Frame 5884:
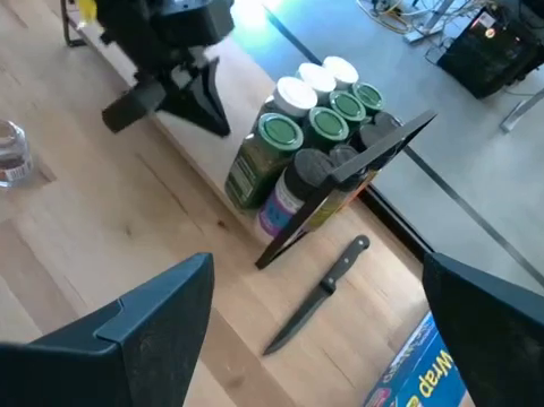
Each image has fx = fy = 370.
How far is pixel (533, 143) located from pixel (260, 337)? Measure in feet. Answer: About 10 ft
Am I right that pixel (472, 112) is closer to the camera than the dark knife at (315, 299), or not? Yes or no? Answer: No
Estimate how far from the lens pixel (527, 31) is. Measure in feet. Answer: About 8 ft
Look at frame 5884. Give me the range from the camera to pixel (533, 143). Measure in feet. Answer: About 9 ft
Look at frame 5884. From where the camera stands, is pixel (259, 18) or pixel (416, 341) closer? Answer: Pixel (416, 341)
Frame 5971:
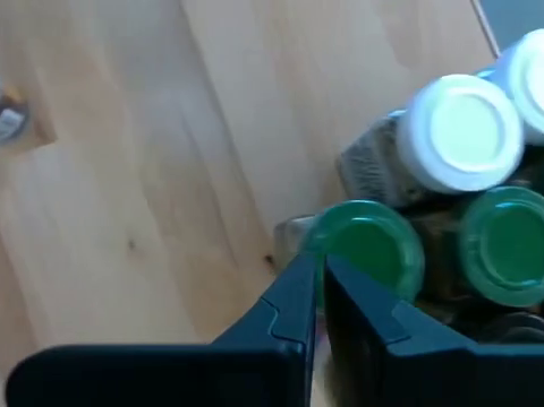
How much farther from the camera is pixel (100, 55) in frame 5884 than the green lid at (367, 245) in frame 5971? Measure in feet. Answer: 1 ft
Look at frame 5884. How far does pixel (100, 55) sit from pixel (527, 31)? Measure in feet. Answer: About 10 ft
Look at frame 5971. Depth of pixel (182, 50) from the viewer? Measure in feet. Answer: About 1 ft
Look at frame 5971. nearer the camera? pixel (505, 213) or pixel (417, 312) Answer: Pixel (417, 312)
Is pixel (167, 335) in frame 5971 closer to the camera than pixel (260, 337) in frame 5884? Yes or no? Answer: Yes
